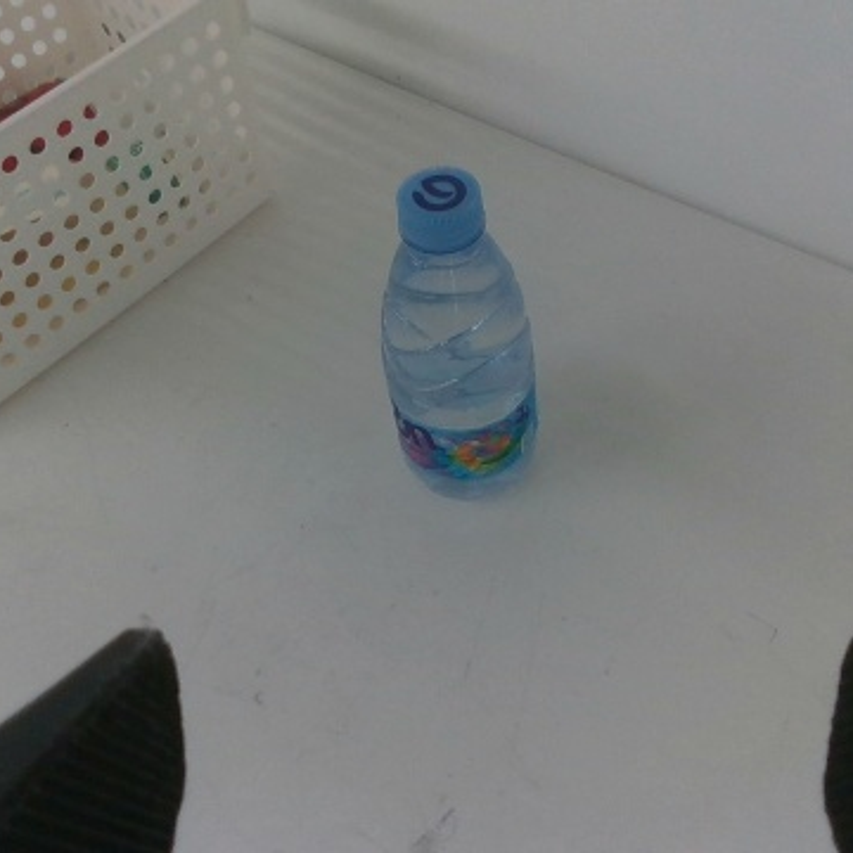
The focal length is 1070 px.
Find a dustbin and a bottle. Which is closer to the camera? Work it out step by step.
Dustbin: pixel (48, 261), depth ≈ 52.7 cm
Bottle: pixel (463, 344), depth ≈ 41.7 cm
Compare the depths: 41.7 < 52.7
Answer: bottle
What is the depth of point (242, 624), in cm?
47.4
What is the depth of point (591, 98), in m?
0.608
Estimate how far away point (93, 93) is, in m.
0.495
